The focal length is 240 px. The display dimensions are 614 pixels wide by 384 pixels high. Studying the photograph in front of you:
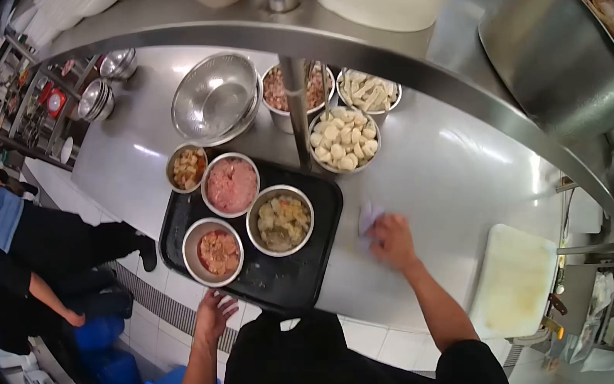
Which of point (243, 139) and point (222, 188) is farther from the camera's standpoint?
point (243, 139)

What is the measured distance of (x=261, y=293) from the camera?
53.4 cm

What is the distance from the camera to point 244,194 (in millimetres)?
499

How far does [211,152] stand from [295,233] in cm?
29.8

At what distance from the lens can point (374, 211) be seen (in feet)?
1.785

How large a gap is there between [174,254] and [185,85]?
17.63 inches

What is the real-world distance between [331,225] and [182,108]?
1.580 feet

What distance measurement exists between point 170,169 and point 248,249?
0.937 ft

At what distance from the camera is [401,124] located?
628 millimetres

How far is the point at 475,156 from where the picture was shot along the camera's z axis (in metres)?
0.551

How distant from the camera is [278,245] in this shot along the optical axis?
510mm

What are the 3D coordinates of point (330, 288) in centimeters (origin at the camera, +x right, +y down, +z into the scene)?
(6.1, 25.3, 59.0)

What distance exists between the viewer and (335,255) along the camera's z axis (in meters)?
0.556

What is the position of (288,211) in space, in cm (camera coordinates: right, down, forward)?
(-4.1, 4.2, 52.0)

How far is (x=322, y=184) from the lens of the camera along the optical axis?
56.6cm

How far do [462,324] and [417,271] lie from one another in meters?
0.160

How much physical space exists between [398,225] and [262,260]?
1.084 feet

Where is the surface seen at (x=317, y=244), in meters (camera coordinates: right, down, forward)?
(0.024, 0.124, 0.553)

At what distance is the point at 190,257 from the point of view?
51.9 cm
